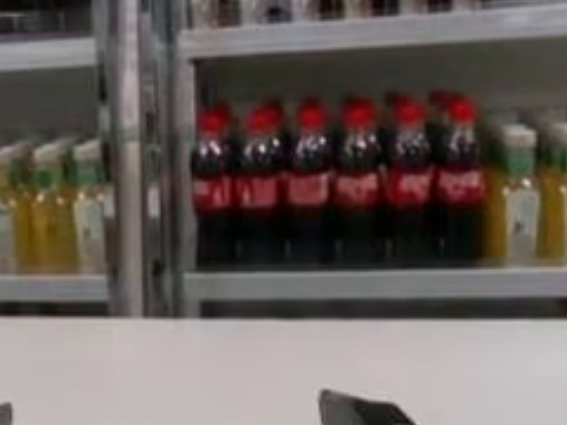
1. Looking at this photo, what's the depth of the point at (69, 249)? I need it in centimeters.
116.6
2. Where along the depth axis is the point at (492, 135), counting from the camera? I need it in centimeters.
117.2
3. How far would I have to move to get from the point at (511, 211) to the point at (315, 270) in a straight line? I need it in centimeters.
27.6
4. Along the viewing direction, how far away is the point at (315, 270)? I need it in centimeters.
114.1
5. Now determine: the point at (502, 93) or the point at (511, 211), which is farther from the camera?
point at (502, 93)
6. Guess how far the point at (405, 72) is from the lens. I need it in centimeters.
140.8
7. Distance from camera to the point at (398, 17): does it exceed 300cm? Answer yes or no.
no
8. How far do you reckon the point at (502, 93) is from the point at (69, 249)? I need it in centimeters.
79.2
